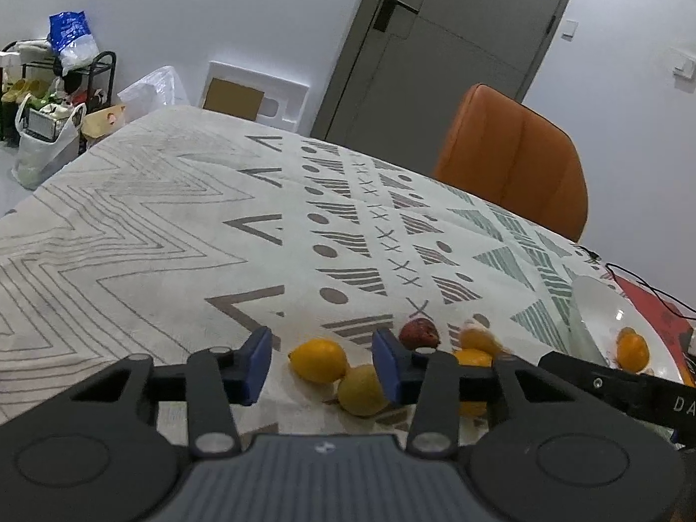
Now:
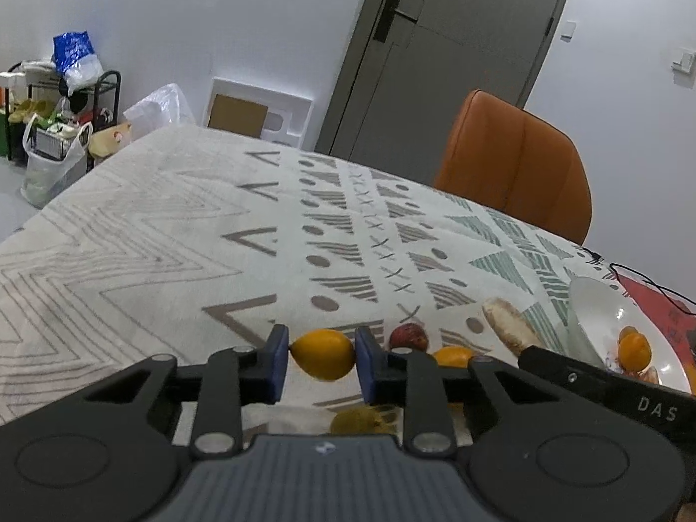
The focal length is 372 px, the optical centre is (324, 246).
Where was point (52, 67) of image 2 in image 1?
[47, 46]
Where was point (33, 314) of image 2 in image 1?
[25, 303]
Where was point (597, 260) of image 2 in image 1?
[594, 259]
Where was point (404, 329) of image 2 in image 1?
[415, 325]
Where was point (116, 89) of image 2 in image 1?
[111, 70]
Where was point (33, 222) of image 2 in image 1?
[26, 204]
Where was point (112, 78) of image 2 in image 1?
[107, 59]
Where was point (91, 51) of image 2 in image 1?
[87, 31]
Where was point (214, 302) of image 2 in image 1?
[219, 293]
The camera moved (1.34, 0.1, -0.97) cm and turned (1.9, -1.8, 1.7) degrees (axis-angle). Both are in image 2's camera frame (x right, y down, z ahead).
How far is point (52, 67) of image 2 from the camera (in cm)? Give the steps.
In image 1: (47, 46)
Lens distortion: too large to triangulate
Depth by eye ≈ 121.3 cm
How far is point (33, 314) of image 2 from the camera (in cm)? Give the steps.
In image 1: (25, 303)
Lens distortion: too large to triangulate
Depth by eye ≈ 15.7 cm
